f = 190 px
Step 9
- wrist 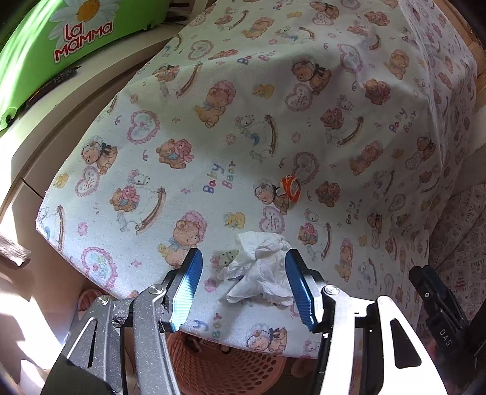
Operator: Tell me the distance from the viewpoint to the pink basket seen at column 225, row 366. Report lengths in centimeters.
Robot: About 36.7 cm.
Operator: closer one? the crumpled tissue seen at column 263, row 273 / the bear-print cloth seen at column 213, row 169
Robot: The crumpled tissue.
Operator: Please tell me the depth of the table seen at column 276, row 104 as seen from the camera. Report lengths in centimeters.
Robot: About 16.1 cm.
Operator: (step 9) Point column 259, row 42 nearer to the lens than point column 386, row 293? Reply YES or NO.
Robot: YES.
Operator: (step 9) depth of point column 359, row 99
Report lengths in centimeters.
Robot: About 14.5 cm.
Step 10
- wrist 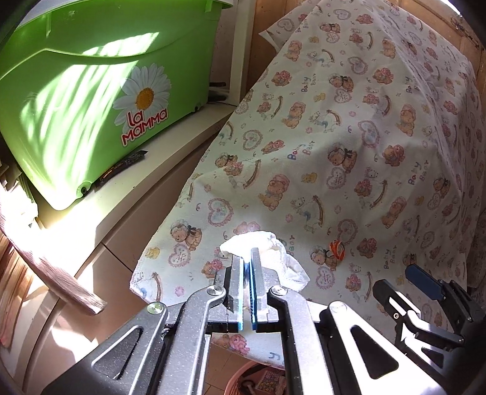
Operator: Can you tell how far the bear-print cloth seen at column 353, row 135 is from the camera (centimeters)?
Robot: About 18.4 cm.
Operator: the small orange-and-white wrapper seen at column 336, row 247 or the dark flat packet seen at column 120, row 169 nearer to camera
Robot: The small orange-and-white wrapper.
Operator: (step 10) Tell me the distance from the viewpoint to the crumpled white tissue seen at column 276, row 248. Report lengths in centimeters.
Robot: About 13.2 cm.
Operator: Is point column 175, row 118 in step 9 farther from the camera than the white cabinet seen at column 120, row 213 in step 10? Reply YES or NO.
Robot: NO.
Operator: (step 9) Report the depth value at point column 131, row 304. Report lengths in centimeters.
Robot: About 6.8 cm.
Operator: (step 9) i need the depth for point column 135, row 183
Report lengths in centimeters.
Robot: About 14.0 cm.
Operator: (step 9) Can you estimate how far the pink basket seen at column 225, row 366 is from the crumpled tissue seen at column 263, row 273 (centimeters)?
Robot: About 46.5 cm.
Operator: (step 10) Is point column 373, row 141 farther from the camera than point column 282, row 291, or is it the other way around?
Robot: Point column 373, row 141.
